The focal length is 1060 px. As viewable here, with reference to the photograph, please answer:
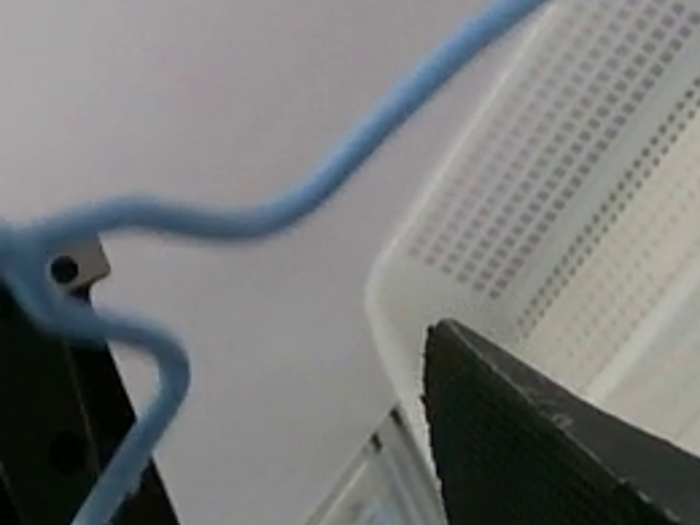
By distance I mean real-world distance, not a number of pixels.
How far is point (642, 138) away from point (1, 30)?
0.438 metres

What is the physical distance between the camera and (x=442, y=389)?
0.470 ft

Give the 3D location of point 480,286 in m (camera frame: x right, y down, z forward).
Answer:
(0.093, 0.017, 0.809)

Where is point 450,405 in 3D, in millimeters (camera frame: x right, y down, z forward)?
(12, 18, 139)

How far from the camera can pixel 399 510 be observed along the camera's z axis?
2.794 feet

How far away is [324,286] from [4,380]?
62.8 cm

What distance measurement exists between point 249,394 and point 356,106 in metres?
0.257

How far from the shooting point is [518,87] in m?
0.744

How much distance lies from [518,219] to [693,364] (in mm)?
207

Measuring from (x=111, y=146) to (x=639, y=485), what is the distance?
651mm

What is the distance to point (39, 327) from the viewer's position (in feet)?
0.651

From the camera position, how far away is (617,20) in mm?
726

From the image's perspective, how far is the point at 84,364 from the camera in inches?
9.01

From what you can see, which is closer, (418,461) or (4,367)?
(4,367)

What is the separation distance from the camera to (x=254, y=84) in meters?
0.714

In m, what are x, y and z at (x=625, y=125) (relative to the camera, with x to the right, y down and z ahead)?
(0.186, -0.095, 0.758)

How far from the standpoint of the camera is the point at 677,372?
606 mm

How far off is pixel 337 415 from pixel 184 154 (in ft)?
0.914

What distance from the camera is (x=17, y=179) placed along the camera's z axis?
70.4 centimetres
